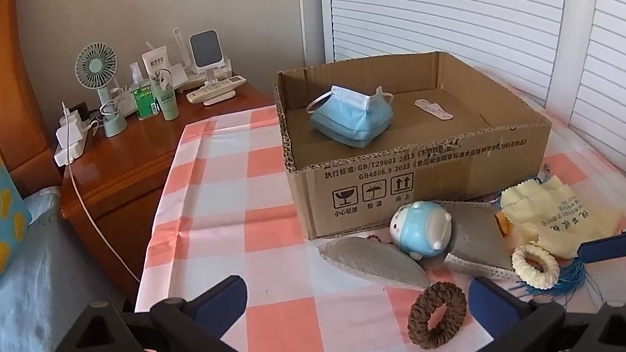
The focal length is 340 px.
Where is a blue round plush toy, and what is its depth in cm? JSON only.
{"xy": [420, 230], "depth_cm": 24.8}
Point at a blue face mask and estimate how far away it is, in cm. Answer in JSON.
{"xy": [351, 116], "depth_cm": 34.9}
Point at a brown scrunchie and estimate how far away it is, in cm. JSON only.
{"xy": [437, 321], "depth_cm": 21.4}
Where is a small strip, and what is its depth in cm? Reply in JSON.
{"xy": [434, 109], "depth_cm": 43.2}
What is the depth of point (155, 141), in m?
0.553
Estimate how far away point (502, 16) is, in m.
0.513
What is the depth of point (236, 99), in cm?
66.4
